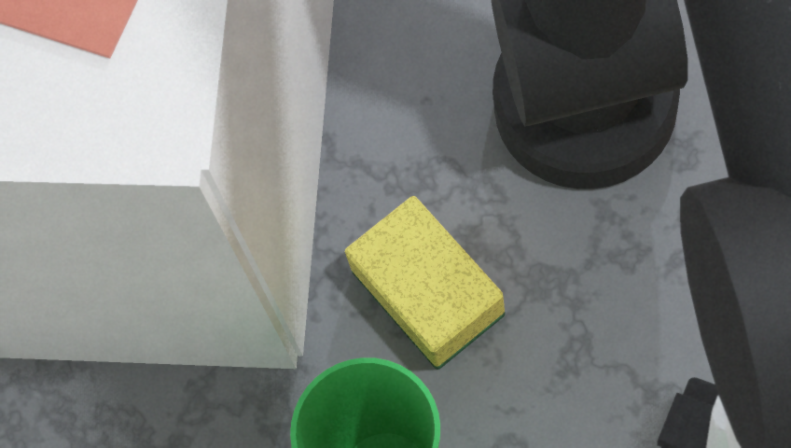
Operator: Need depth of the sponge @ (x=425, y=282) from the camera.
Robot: 104 centimetres
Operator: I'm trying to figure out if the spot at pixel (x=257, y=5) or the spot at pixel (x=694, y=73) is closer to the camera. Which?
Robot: The spot at pixel (x=257, y=5)
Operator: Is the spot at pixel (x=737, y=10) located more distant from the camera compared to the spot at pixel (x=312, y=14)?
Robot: No
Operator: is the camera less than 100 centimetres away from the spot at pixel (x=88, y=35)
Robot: Yes
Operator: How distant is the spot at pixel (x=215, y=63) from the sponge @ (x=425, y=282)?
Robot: 27 centimetres
